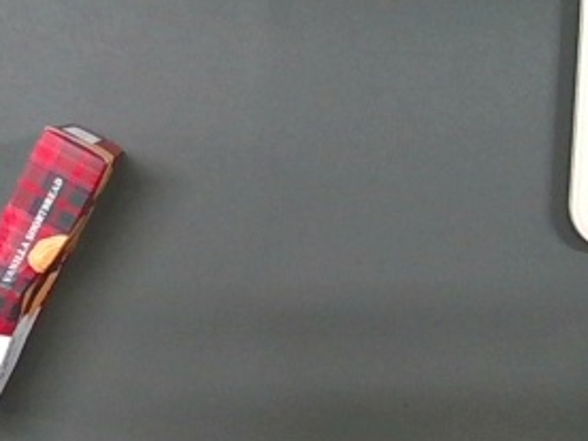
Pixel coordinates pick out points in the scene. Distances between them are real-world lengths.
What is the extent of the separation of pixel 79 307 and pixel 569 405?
0.352m

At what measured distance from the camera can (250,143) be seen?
55.6 cm

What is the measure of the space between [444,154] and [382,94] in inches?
2.30

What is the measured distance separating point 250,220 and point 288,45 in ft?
0.386

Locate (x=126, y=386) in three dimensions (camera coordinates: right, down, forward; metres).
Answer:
(-0.117, 0.116, 0.564)

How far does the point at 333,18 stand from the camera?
556mm

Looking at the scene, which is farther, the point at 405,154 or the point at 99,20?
the point at 405,154

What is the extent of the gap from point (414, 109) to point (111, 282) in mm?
234

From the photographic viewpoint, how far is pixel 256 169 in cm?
55.9

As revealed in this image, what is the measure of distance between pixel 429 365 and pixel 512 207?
122 mm

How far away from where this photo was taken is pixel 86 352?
0.558 m

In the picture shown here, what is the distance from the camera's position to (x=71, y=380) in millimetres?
558

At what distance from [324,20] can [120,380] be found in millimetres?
280

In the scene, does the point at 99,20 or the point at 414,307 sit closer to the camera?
the point at 99,20

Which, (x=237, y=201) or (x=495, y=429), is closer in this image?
(x=237, y=201)

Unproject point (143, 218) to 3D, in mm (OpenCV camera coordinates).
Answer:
(-102, -1, 553)

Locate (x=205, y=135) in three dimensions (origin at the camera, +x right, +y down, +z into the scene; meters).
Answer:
(-0.060, -0.056, 0.551)

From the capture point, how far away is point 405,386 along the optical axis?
0.595m

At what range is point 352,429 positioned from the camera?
59.3 cm

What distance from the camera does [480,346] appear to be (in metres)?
0.599

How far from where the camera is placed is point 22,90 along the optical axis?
0.528m
